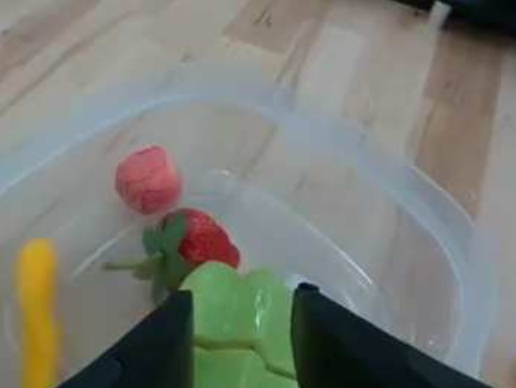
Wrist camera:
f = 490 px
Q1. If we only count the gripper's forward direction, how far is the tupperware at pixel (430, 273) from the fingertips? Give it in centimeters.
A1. 10 cm more.

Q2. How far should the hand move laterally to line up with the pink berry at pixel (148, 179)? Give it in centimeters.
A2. That's 3 cm left.

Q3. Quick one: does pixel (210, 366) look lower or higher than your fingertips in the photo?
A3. In the photo, pixel (210, 366) appears lower than the fingertips.

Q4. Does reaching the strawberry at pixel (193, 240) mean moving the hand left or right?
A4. Going by the photo, left.

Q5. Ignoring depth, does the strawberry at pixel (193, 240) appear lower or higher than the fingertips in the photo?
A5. The strawberry at pixel (193, 240) is higher in the photo.

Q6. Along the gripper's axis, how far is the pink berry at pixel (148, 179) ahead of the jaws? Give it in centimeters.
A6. Approx. 11 cm.

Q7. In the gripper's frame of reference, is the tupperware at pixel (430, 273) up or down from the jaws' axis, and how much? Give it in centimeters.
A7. Go 4 cm down.

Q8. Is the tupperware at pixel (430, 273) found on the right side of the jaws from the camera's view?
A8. Yes

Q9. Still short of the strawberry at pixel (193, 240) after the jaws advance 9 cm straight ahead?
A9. No

